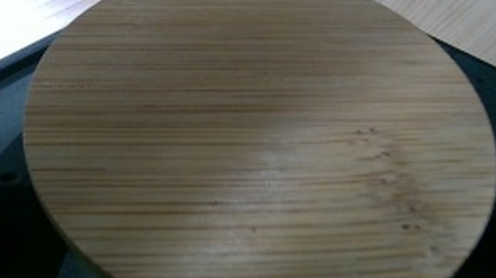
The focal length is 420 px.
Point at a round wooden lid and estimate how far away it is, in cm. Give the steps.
Position in the image: (261, 146)
Edge pixels: (26, 150), (495, 150)
Span in pixels = 495 − 26 = 469 px
True span ≈ 7.9 cm
Depth = focal length × true span / span in pixels = 420 × 7.9 / 469 = 7.1 cm
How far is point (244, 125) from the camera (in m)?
0.072
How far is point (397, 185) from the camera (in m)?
0.066
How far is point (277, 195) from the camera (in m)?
0.064
